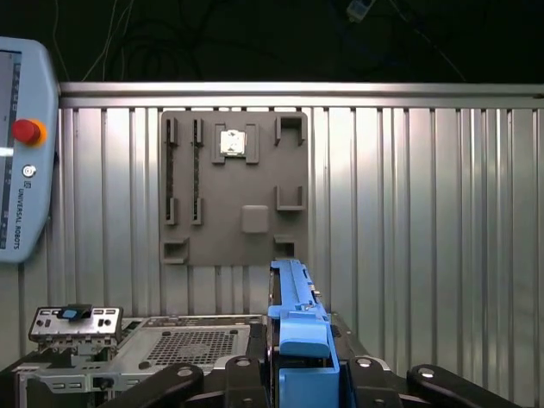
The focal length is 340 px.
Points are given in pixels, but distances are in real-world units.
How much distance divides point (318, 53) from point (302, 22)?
5.33 inches

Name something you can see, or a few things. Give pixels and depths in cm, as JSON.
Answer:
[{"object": "grey fixture plate", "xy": [234, 187], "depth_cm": 48.0}, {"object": "disk", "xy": [296, 318], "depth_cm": 13.2}, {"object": "teach pendant", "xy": [19, 153], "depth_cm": 44.2}]

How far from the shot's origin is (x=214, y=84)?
1.605 ft

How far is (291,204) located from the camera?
48.1cm

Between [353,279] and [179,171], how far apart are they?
0.961ft

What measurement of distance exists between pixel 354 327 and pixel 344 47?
46.05 inches

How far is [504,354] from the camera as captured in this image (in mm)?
504

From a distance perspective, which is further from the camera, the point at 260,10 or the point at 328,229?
the point at 260,10

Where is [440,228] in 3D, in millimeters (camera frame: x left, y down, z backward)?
(-251, 36, -502)

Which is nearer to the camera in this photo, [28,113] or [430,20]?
[28,113]

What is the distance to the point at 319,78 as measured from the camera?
1335 millimetres

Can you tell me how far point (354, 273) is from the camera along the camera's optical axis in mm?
495

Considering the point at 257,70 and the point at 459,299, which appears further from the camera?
the point at 257,70

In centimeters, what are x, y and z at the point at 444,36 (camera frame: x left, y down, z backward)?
(-68.7, -66.6, -135.0)

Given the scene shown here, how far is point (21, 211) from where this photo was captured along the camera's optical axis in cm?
44.2

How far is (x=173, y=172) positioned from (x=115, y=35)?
3.711ft

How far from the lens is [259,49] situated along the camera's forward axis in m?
1.322

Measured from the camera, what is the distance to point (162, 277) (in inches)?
19.03
